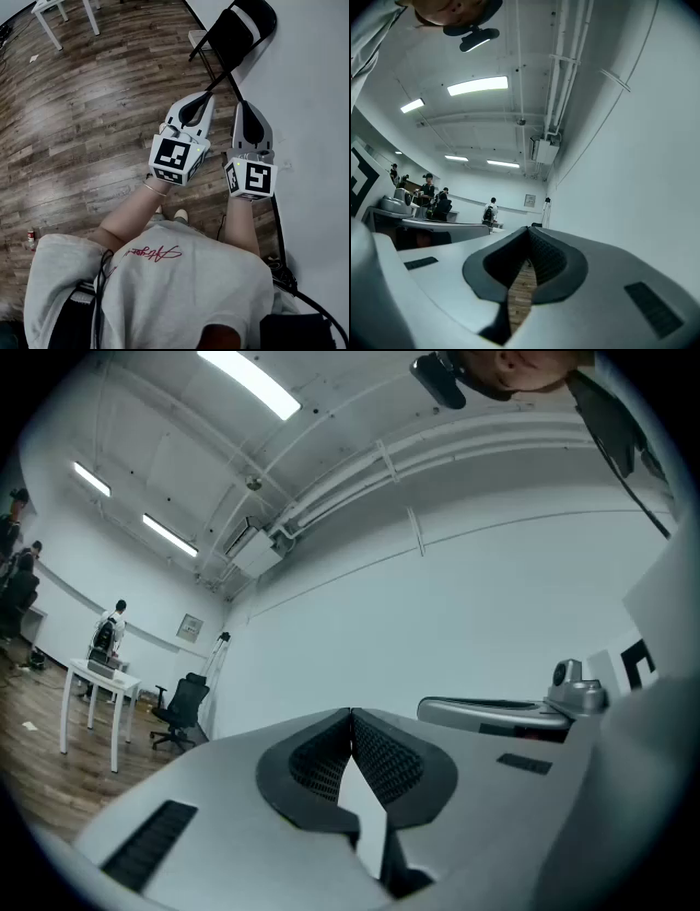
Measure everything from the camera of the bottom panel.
the point at (272,621) depth from viewpoint: 76.5 inches
the point at (286,570) depth from viewpoint: 93.0 inches
the point at (354,664) depth from viewpoint: 41.2 inches
the point at (395,675) depth from viewpoint: 34.0 inches
the point at (456,673) depth from viewpoint: 27.3 inches
the point at (276,590) depth from viewpoint: 89.3 inches
camera range to the point at (466,594): 31.8 inches
